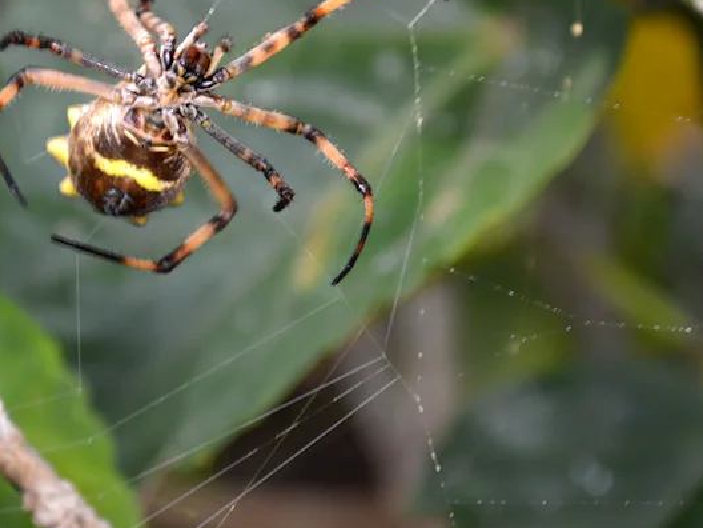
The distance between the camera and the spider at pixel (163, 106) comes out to 17 centimetres.
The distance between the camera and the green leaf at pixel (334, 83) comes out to 18 centimetres.
